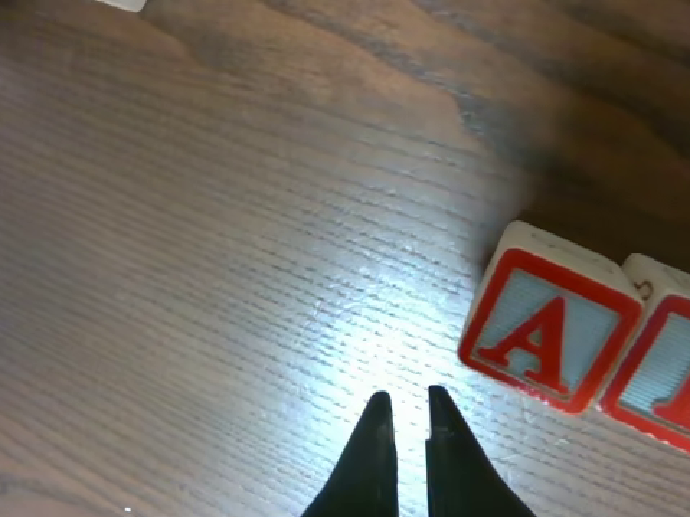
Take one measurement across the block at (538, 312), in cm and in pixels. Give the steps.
True size ≈ 3.0 cm
Endpoints: (482, 285), (619, 351)
Apparent size = √((619 - 482)² + (351 - 285)²) = 152 px
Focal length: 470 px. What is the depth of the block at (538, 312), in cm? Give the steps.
Distance from the camera = focal length × true size / apparent size = 470 × 3.0 / 152 = 9.3 cm
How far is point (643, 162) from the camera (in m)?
0.110
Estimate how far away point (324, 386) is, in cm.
14.8
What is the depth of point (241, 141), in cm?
13.5
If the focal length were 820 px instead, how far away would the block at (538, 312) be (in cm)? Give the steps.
Distance from the camera = focal length × true size / apparent size = 820 × 3.0 / 152 = 16.2 cm
